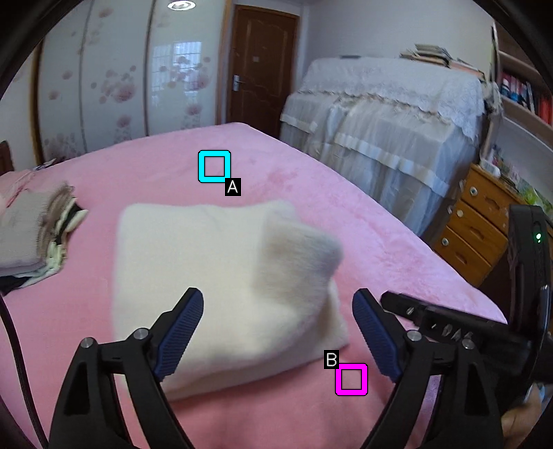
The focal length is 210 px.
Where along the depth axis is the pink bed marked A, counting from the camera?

About 25.6 in

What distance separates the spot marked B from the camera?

About 7.2 in

